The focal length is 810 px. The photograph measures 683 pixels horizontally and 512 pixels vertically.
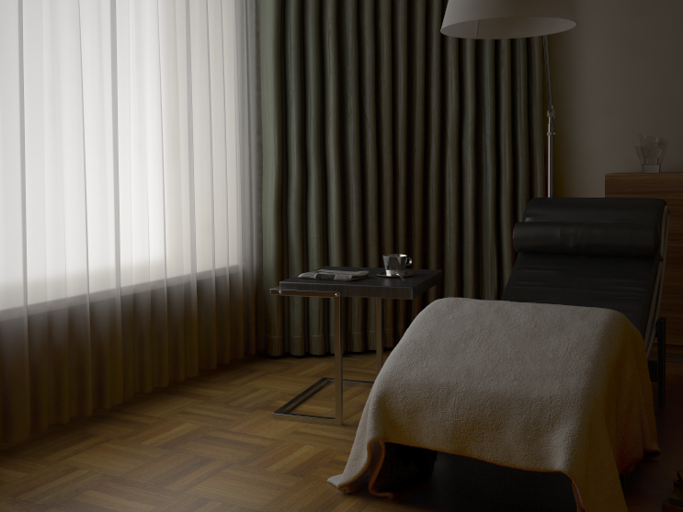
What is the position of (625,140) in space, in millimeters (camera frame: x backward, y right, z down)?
(-4344, 1512, -619)

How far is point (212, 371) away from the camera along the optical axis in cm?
381

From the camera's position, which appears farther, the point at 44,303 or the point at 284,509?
the point at 44,303

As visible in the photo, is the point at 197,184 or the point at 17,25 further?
the point at 197,184

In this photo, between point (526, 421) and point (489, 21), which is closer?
point (526, 421)

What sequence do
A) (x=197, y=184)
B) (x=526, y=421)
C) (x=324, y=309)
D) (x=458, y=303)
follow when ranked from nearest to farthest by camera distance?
(x=526, y=421), (x=458, y=303), (x=197, y=184), (x=324, y=309)

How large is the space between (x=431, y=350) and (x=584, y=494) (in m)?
0.57

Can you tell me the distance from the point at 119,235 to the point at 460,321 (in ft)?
4.60

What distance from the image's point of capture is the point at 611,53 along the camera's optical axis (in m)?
4.33

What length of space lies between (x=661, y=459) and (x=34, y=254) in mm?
2193

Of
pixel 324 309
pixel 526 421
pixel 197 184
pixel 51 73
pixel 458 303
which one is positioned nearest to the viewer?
pixel 526 421

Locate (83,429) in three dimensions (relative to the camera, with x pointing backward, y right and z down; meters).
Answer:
(-2.99, -0.95, 0.63)

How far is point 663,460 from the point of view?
8.74 ft

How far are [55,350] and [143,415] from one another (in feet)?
1.49

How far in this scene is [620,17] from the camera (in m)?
4.29

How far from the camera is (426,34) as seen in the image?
4.17 meters

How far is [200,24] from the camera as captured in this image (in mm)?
3537

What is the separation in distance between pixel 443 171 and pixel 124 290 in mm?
1860

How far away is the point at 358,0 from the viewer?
4.02 m

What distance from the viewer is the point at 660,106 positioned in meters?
4.24

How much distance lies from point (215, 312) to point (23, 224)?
1152 millimetres

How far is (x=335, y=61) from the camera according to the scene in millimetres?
3929

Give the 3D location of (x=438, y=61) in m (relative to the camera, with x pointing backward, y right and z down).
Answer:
(-4.14, 0.50, -1.00)
